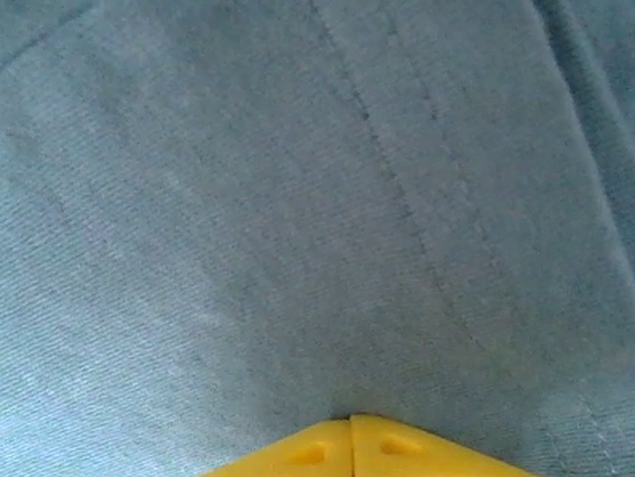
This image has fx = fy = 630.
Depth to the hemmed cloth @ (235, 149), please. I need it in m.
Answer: 0.072 metres
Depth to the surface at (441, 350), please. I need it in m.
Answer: 0.080 metres
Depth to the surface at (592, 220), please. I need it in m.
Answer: 0.069 metres
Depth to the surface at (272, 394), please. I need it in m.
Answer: 0.087 metres
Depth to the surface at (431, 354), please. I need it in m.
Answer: 0.080 metres
